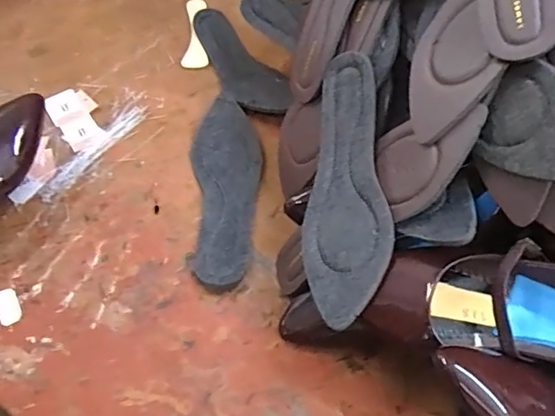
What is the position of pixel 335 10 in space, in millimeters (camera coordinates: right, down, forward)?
(57, -192, 509)

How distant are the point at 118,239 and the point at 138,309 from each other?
87 mm

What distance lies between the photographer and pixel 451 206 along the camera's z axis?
0.43 meters

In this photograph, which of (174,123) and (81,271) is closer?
(81,271)

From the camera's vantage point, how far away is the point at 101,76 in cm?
72.6

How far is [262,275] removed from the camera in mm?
555

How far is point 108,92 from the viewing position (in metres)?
0.70

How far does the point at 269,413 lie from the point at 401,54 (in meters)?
0.35

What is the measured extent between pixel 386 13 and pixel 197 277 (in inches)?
12.49

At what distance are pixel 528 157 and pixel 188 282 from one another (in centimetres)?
34.7

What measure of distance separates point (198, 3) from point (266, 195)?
0.36 m

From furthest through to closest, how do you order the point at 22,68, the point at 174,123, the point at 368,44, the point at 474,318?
1. the point at 22,68
2. the point at 174,123
3. the point at 368,44
4. the point at 474,318

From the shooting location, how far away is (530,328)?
0.42m

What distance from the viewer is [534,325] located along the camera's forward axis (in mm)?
420

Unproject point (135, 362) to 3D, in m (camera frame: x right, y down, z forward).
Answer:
(-0.137, 0.150, 0.506)

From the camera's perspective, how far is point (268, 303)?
0.54 meters

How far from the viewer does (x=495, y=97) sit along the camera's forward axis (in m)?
0.41

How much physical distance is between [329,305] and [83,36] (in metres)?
0.59

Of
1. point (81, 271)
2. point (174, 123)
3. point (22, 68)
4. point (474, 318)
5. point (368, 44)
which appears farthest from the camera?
point (22, 68)

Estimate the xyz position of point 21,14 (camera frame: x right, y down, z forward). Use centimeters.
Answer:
(-39.8, -30.0, 81.1)

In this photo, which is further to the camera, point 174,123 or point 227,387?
point 174,123

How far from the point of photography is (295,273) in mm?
529

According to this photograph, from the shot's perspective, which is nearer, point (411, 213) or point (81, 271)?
point (411, 213)
